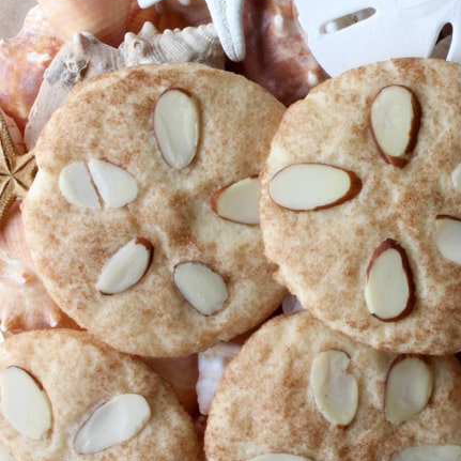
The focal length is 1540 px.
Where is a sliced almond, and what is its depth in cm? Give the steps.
Pixel: (311, 186)
Edge pixels: (267, 189), (360, 183)
Apparent size = √((360 − 267)² + (189 − 183)²) = 93 px
Actual size ≈ 2.5 cm
Distance = focal length × actual size / apparent size = 1540 × 2.5 / 93 = 41.4 cm
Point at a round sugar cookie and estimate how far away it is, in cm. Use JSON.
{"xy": [412, 203], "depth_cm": 41.3}
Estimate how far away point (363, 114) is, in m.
0.42
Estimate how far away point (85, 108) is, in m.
0.43
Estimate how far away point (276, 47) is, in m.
0.45
